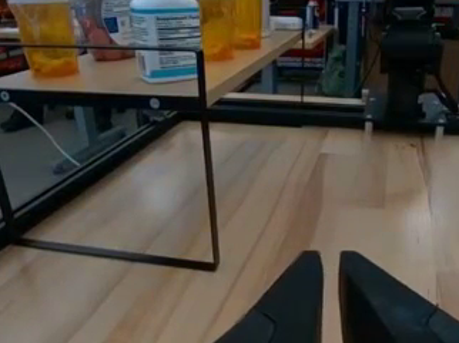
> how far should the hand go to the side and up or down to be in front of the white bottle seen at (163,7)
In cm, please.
10.9 left, 7.1 up
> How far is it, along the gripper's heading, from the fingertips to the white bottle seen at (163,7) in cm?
27.5
